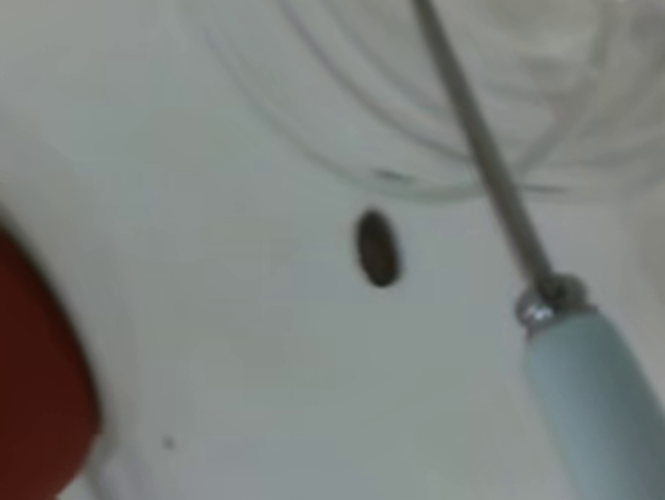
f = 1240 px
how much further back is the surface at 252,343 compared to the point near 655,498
143 mm
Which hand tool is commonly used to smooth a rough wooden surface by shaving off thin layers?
A hand plane
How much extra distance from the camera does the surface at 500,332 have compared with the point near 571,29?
36 mm
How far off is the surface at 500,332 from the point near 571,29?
52 mm
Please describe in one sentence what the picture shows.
The picture shows a small dark brown oval object on a pale surface, with a pale blue-handled metal implement, a clear curved item and a red object around it.
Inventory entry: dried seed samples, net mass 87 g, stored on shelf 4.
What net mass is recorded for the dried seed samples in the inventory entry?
The recorded net mass is 87 g.
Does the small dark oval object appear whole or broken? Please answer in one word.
Whole
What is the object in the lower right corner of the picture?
It is the pale blue handle of a utensil or tool with a metal shaft.
